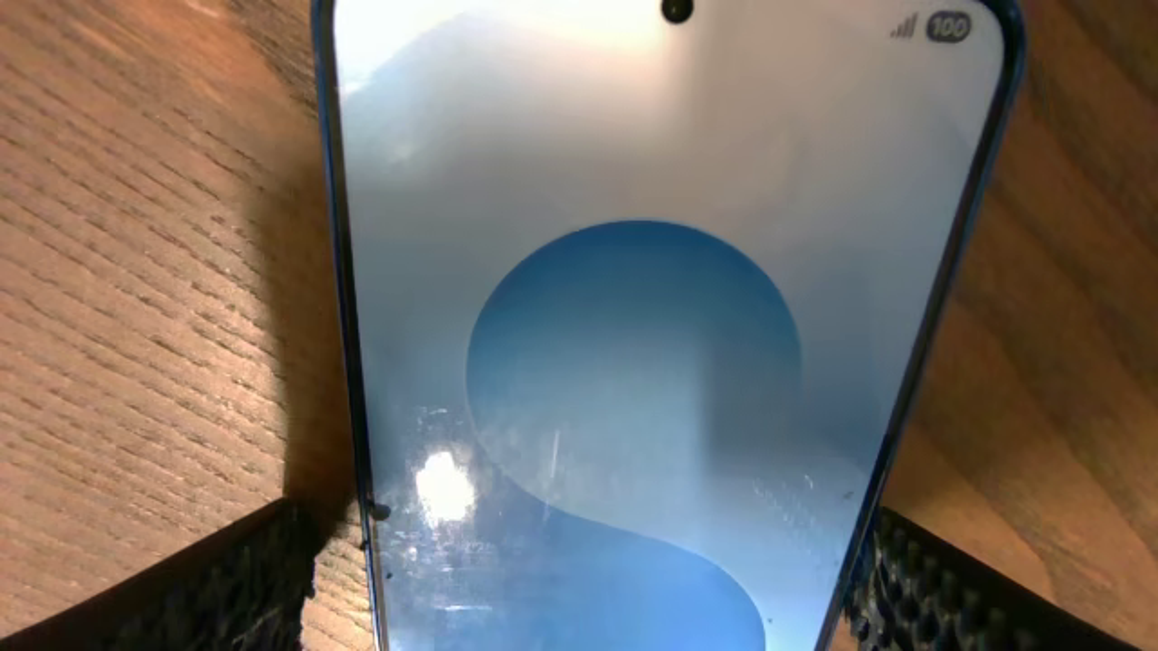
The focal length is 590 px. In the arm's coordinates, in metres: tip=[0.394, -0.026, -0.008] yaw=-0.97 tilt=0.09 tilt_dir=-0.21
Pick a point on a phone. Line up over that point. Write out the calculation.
Phone: pixel (657, 183)
Spot straight below the gripper: (577, 534)
Error right in the image ≈ 0.008 m
Error up in the image ≈ 0.056 m
Image right, in the arm's axes = (cos(yaw), sin(yaw)) = (cos(-0.97), sin(-0.97)) = (0.565, -0.825)
Image up, in the arm's axes = (-sin(yaw), cos(yaw)) = (0.825, 0.565)
Move = error right × image right + error up × image up = 0.008 × (0.565, -0.825) + 0.056 × (0.825, 0.565) = (0.051, 0.025) m
New position = tip + move = (0.394, -0.026) + (0.051, 0.025) = (0.445, -0.001) m
Length of the move = √(0.051² + 0.025²) = 0.057 m
Lined up to begin with (within 0.02 m)? 0.057 ≥ 0.02, so no
